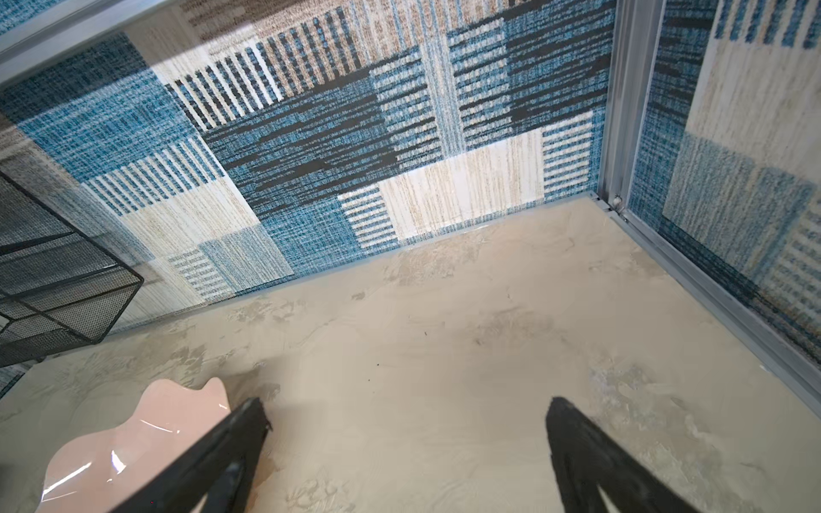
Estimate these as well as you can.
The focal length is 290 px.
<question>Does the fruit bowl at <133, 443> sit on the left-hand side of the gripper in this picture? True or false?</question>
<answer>true</answer>
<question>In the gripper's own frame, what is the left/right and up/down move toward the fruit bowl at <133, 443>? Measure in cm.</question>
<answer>30.5 cm left and 23.9 cm down</answer>
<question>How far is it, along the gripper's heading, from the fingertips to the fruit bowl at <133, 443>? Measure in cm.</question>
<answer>14.2 cm</answer>
